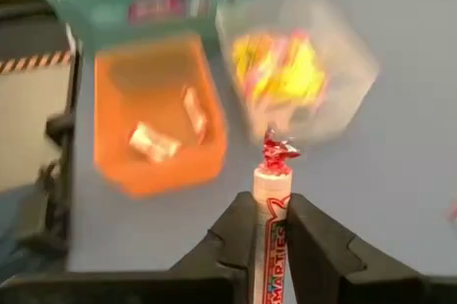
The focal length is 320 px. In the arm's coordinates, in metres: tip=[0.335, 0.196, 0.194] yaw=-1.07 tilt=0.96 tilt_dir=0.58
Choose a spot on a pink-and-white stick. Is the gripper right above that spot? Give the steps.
Pink-and-white stick: at (271, 258)
Where the gripper would land: (276, 204)
Offset right in the image: about -0.002 m
Offset up in the image: about -0.017 m
Image right, in the arm's axes = (cos(yaw), sin(yaw)) = (cos(-1.07), sin(-1.07)) = (0.480, -0.877)
Image up, in the arm's axes = (-sin(yaw), cos(yaw)) = (0.877, 0.480)
Move = offset right * image right + offset up * image up = -0.002 * (0.480, -0.877) + (-0.017) * (0.877, 0.480) = (-0.016, -0.006) m
Goal = tip + move = (0.335, 0.196) + (-0.016, -0.006) = (0.319, 0.190) m
Length of the move = sqrt((-0.016)^2 + (-0.006)^2) = 0.017 m
Lined up (within 0.02 m)? 0.017 < 0.02, so yes
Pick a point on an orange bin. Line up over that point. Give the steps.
Orange bin: at (158, 119)
Where the gripper would land: (276, 204)
Offset right in the image: about -0.143 m
Offset up in the image: about 0.213 m
Image right, in the arm's axes = (cos(yaw), sin(yaw)) = (cos(-1.07), sin(-1.07)) = (0.480, -0.877)
Image up, in the arm's axes = (-sin(yaw), cos(yaw)) = (0.877, 0.480)
Move = offset right * image right + offset up * image up = -0.143 * (0.480, -0.877) + 0.213 * (0.877, 0.480) = (0.118, 0.228) m
Goal = tip + move = (0.335, 0.196) + (0.118, 0.228) = (0.453, 0.424) m
Length of the move = sqrt(0.118^2 + 0.228^2) = 0.257 m
Lined up already (within 0.02 m)? 0.257 >= 0.02, so no
